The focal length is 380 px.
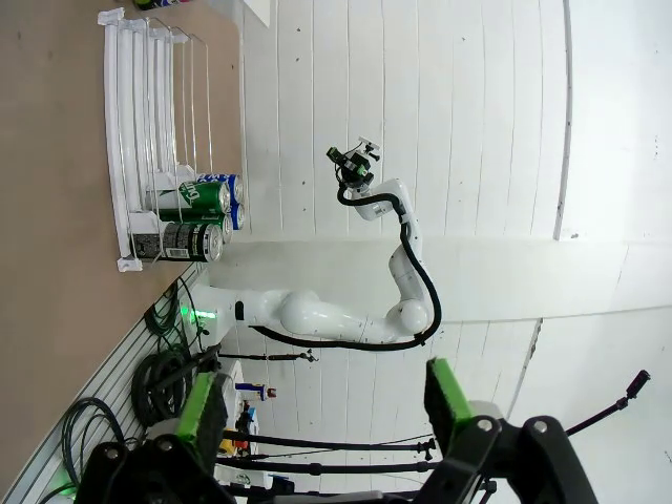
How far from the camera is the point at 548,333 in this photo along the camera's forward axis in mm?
2457

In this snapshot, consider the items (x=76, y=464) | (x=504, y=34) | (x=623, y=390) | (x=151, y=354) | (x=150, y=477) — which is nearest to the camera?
(x=150, y=477)

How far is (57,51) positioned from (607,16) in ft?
9.350

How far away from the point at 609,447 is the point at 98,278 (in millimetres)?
4367

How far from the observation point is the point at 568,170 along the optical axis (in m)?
2.057

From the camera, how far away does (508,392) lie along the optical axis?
2666 millimetres

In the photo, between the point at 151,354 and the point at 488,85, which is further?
the point at 488,85

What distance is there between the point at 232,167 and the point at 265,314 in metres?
0.435

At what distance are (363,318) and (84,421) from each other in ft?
2.529

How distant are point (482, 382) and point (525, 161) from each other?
1.642m

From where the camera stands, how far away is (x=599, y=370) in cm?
258.3

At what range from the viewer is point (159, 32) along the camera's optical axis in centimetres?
51.7

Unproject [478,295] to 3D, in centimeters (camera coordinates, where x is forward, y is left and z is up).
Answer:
(237.0, -95.0, -25.6)

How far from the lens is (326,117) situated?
200.0cm

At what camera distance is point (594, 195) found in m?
2.100

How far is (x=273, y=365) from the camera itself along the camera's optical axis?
8.614 ft

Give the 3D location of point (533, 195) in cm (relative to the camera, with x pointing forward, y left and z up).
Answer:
(214.1, -125.6, 38.1)

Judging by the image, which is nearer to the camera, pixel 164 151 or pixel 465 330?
pixel 164 151

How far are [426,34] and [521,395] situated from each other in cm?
270.2

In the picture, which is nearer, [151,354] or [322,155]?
[151,354]

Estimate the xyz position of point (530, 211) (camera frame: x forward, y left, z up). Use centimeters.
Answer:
(217.4, -124.5, 28.4)

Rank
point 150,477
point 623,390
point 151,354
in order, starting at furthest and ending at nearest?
point 623,390
point 151,354
point 150,477

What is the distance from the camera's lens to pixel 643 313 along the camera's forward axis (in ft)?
7.776
